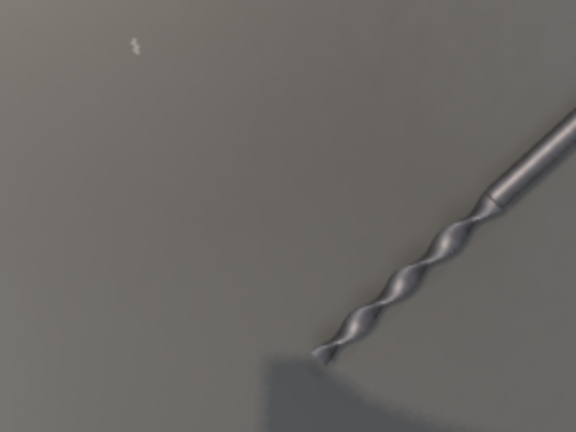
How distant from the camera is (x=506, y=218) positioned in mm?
149

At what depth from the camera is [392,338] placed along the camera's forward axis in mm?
156

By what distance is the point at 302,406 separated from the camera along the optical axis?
0.160 meters

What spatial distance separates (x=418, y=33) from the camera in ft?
0.468

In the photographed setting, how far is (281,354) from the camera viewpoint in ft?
0.518

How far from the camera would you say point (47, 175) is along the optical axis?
15.2 cm

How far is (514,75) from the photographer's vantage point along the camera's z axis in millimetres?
143
